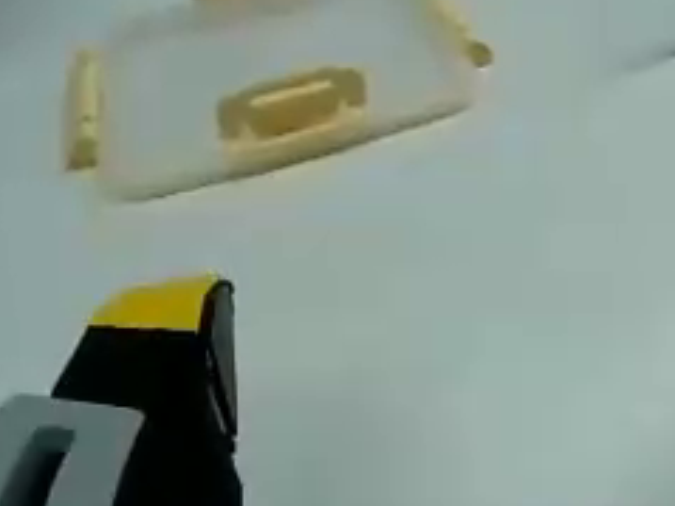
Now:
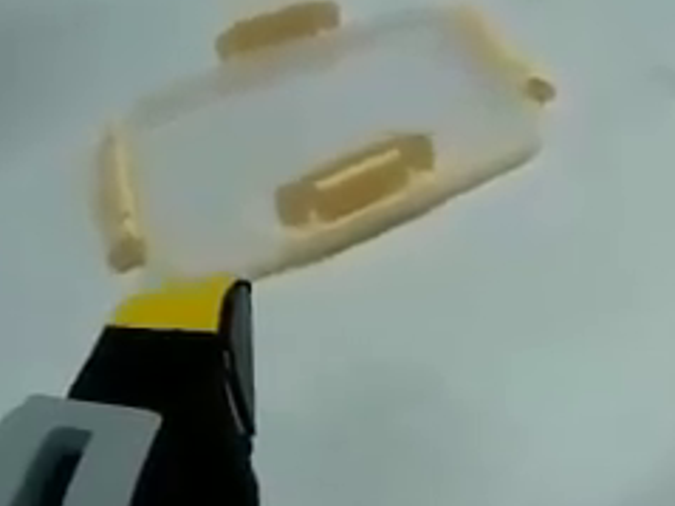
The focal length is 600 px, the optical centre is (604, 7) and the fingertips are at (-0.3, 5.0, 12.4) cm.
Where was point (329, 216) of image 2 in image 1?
[262, 134]
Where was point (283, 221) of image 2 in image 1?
[222, 134]
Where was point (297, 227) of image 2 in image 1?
[234, 140]
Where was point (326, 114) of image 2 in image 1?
[279, 57]
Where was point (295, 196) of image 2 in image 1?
[231, 110]
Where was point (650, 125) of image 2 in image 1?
[583, 96]
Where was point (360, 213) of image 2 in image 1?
[293, 136]
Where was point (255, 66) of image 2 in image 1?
[223, 7]
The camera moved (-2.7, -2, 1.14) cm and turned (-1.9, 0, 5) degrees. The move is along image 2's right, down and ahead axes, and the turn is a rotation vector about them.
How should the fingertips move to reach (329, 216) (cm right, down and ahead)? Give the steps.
Match in image 1: (262, 134)
Lens distortion: significant, but it mostly cancels in the depth
With the camera's turn undone = (262, 134) rotated by (1.9, 0, -5) degrees = (276, 142)
Disparity in y = 142 − 216 = -74 px
Pixels from centre = 142 − 7 = 135 px
Depth = (focal length × move down − pixels from centre × move ahead) / disparity = (600 × (-2) − 135 × 1.14) / (-74) = (-1200 − 153.9) / (-74) = -1353.9 / (-74) = 18.3 cm
Right of the camera ≈ -9.6 cm
Down from the camera ≈ 7.2 cm
Offset = (right, down, depth) − fingertips = (-9.6, 7.2, 18.3) − (-0.3, 5.0, 12.4) = (-9.3, 2.2, 5.9) cm
Is that point where the fingertips would close? no
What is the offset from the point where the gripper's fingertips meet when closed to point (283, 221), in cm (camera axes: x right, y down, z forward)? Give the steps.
Match in image 1: (222, 134)
Lens distortion: significant, but it mostly cancels in the depth
With the camera's turn undone = (222, 134) rotated by (1.9, 0, -5) degrees = (236, 146)
Disparity in y = 146 − 221 = -75 px
Pixels from centre = 146 − 7 = 139 px
Depth = (focal length × move down − pixels from centre × move ahead) / disparity = (600 × (-2) − 139 × 1.14) / (-75) = (-1200 − 158.46) / (-75) = -1358.46 / (-75) = 18.1 cm
Right of the camera ≈ -11.4 cm
Down from the camera ≈ 7.6 cm
Offset = (right, down, depth) − fingertips = (-11.4, 7.6, 18.1) − (-0.3, 5.0, 12.4) = (-11.1, 2.6, 5.7) cm
Is that point where the fingertips would close? no
